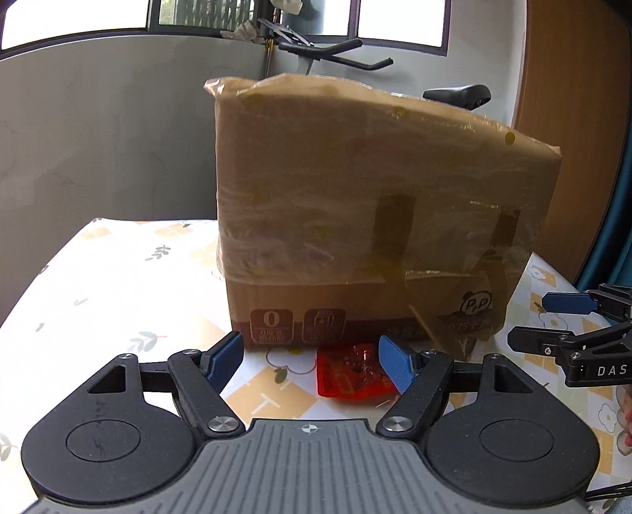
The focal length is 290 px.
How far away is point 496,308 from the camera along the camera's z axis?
0.902 feet

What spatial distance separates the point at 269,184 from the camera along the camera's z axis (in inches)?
7.20

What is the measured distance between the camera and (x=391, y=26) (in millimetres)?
1110

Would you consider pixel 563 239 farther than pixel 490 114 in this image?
No

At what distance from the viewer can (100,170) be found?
33.12 inches

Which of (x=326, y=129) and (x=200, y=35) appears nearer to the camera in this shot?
(x=326, y=129)

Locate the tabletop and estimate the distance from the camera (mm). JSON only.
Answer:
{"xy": [118, 285], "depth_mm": 332}

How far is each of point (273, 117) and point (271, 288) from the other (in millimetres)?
128

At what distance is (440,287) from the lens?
24.5 cm

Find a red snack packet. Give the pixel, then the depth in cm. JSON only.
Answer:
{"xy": [351, 375], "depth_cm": 25.0}

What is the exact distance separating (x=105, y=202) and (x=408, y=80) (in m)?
1.37

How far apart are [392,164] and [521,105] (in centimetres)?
61.7

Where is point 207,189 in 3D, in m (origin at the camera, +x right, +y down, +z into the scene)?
(-0.498, -0.361, 1.333)

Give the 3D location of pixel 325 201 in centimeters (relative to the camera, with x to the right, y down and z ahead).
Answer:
(1.0, -4.2, 19.2)

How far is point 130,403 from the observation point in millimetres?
62

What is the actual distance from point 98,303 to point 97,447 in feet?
1.10

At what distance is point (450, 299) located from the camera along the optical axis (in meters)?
0.26

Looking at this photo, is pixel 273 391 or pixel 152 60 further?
pixel 152 60

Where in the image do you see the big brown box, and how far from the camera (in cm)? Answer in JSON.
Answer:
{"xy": [355, 221], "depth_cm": 20.1}

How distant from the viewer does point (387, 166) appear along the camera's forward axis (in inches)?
7.09
